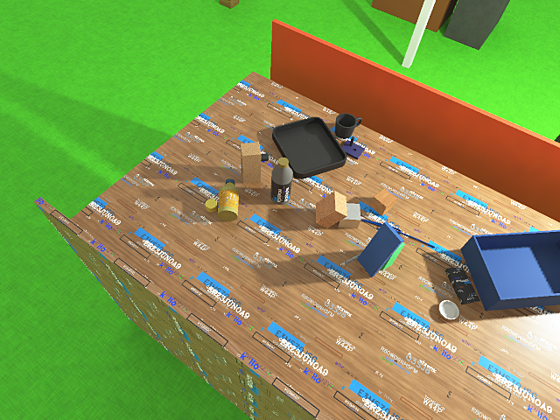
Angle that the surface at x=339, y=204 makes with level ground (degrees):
33 degrees
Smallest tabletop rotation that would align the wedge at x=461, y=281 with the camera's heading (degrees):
17 degrees
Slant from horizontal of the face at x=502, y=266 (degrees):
0 degrees
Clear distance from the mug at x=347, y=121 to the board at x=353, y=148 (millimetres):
12 mm
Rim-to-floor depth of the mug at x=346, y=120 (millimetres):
56 mm
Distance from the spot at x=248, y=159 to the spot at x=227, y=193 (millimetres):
121 mm
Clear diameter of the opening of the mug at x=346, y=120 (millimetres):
66 mm
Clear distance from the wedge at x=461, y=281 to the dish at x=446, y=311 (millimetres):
24 mm
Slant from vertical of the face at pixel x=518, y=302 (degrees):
1 degree
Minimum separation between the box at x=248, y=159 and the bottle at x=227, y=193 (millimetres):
30 mm
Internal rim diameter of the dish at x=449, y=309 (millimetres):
48 mm
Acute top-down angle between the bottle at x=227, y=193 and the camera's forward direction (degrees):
5 degrees
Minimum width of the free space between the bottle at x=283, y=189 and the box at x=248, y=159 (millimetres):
56 mm
